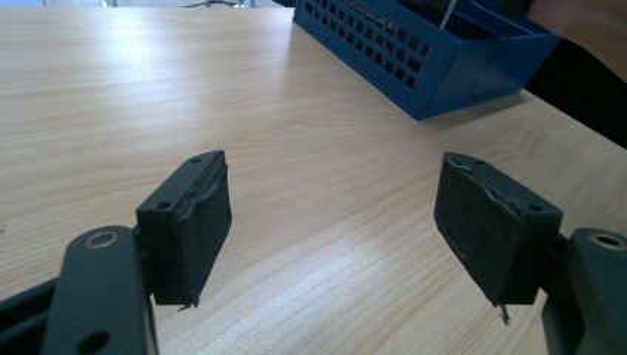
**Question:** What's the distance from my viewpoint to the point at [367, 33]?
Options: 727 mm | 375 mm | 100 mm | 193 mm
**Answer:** 375 mm

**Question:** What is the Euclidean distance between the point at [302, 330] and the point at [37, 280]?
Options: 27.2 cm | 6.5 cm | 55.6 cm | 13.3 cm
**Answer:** 13.3 cm

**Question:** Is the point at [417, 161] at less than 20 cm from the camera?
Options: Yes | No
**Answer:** No

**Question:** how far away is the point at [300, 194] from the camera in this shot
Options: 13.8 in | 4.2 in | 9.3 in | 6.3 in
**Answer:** 9.3 in

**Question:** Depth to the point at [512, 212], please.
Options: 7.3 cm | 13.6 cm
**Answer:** 7.3 cm

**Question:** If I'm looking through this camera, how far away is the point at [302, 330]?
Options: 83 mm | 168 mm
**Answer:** 168 mm

